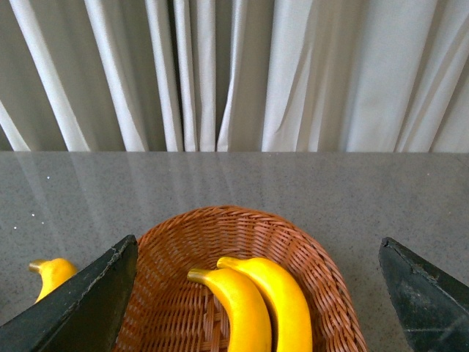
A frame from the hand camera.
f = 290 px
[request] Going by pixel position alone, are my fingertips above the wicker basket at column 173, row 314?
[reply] yes
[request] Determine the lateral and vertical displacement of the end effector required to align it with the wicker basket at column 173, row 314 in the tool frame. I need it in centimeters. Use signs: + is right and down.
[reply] (-7.5, 21.8)
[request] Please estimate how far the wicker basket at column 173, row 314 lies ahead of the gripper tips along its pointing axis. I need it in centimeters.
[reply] 12.4
